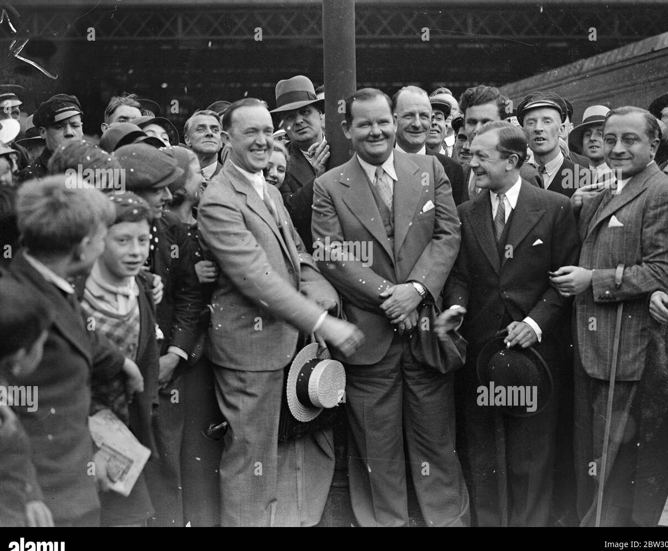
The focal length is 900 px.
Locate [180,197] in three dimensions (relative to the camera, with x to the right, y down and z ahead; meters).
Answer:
(-0.76, -0.39, 4.45)

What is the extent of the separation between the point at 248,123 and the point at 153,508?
191 centimetres

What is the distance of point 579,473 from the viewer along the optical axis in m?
4.57

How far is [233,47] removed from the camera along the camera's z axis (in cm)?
485

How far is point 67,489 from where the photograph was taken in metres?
3.74

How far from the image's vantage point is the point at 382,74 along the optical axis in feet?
16.4

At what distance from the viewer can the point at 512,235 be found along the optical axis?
15.0ft

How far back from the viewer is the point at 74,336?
12.1 feet

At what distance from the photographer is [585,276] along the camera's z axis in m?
4.50

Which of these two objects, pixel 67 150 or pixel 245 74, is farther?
pixel 245 74

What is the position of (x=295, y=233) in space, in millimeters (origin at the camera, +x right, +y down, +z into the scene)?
(-201, -216, 4643)

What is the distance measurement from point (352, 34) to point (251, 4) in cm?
61

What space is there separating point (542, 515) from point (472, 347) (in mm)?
929

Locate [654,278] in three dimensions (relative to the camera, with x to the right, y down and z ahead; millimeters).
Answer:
(1574, 16, 4399)

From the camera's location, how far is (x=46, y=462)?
147 inches

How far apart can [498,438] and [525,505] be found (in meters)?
0.37

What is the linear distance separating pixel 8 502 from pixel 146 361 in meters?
0.82

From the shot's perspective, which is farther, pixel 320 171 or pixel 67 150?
pixel 320 171

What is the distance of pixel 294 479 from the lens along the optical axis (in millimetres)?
4562

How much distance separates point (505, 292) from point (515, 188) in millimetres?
551
